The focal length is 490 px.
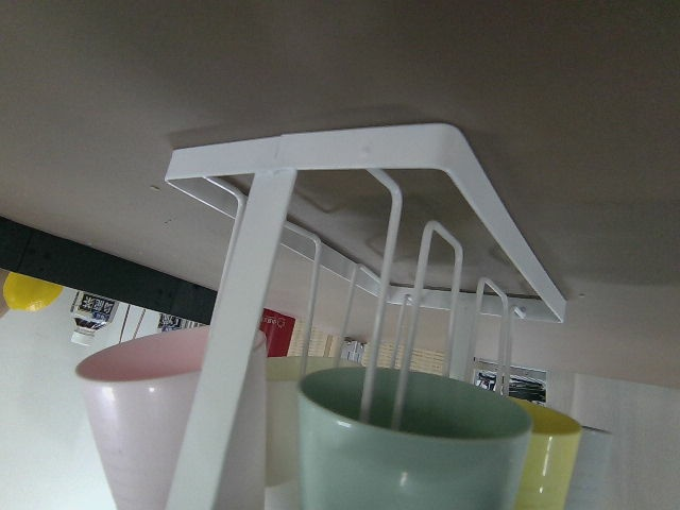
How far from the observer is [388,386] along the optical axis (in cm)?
19.9

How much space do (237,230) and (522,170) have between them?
136 millimetres

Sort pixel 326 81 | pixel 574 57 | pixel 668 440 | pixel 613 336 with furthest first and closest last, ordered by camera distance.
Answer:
1. pixel 668 440
2. pixel 613 336
3. pixel 326 81
4. pixel 574 57

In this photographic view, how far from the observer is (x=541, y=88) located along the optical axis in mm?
116

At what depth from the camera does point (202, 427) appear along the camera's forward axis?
16.5 centimetres

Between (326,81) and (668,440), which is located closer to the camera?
(326,81)

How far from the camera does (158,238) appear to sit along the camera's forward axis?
0.401 meters

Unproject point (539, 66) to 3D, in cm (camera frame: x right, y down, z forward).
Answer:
(4.4, -4.2, 10.9)

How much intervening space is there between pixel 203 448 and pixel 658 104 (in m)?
0.162

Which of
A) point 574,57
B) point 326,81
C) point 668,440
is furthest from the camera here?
point 668,440

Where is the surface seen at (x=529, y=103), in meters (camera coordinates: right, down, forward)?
(0.047, -0.038, 0.123)

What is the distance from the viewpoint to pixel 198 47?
0.131 meters

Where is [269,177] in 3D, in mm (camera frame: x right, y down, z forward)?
(-24, -28, 170)

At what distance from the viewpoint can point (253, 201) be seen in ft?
0.565

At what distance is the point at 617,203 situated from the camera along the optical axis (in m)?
0.165

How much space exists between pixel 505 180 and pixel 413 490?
10.2cm

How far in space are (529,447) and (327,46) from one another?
15.1 cm

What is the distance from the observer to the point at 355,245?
0.955 ft

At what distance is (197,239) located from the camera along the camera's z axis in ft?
1.211

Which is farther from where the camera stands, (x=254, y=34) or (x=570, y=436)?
(x=570, y=436)

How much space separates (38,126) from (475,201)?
0.188m

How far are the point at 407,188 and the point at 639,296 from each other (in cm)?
16.0

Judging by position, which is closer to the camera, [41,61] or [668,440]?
[41,61]
